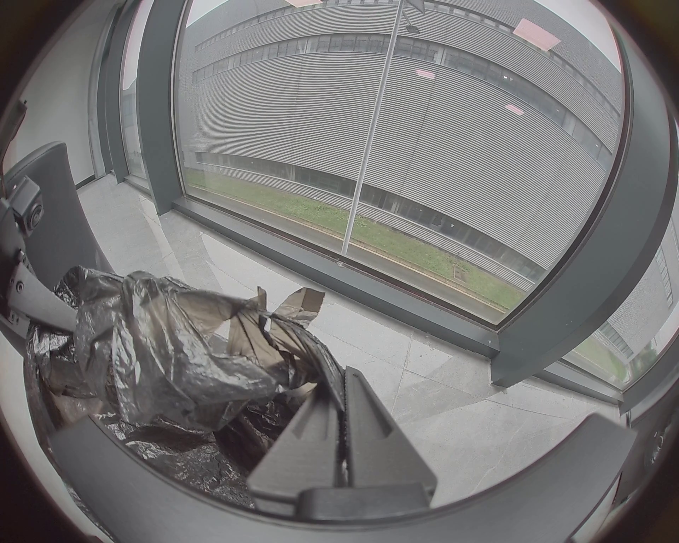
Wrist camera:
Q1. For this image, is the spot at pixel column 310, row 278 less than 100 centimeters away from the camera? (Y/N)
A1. Y

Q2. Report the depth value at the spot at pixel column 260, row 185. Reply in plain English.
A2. Along the camera's viewing axis, the spot at pixel column 260, row 185 is 50.3 centimeters out.

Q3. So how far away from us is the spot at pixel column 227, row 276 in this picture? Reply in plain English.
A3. The estimated depth of the spot at pixel column 227, row 276 from the camera is 47.6 centimeters.

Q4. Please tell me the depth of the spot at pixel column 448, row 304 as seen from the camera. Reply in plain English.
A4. In this image, the depth of the spot at pixel column 448, row 304 is roughly 46.3 centimeters.

